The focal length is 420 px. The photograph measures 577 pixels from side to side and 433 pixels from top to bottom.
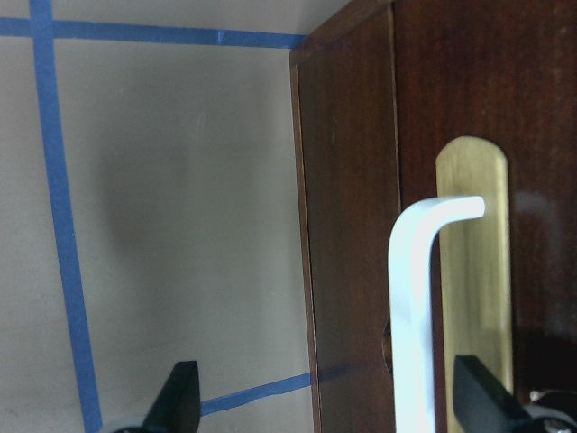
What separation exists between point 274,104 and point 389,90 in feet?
0.363

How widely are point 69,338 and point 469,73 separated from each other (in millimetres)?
247

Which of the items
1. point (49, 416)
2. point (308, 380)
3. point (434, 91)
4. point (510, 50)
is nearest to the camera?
point (510, 50)

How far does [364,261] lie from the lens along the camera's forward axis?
0.223 meters

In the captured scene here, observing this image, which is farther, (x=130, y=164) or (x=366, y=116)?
(x=130, y=164)

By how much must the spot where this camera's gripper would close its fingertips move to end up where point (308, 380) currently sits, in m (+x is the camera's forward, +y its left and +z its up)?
(0.145, -0.001, -0.061)

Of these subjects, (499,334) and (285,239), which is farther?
(285,239)

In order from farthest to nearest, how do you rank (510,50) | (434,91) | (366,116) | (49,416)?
1. (49,416)
2. (366,116)
3. (434,91)
4. (510,50)

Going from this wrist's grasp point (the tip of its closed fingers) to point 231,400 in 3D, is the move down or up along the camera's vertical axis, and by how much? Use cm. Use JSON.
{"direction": "down", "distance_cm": 6.6}

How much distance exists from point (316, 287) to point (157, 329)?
105 mm

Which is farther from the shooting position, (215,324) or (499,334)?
(215,324)

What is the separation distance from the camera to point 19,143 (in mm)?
228

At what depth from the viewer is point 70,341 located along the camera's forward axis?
24.4 centimetres

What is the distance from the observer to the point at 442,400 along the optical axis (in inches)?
6.57

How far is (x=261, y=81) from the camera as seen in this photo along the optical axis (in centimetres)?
27.9

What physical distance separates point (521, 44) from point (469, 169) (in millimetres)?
41

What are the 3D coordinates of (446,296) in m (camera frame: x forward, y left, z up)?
(0.159, -0.059, -0.030)

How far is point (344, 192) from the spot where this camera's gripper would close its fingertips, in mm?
105

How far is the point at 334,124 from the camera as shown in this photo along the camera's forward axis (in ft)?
0.785

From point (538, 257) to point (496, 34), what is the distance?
0.074m

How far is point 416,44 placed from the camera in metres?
0.171

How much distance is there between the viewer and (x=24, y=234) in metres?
0.231

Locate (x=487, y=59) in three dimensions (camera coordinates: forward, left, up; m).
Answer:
(0.141, -0.067, 0.054)

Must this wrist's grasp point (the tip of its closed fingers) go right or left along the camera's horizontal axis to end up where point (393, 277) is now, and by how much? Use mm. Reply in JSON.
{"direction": "right", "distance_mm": 22}

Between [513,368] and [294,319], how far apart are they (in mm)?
176

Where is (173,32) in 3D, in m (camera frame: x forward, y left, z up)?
(0.255, 0.072, 0.113)

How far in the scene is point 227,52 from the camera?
10.59 inches
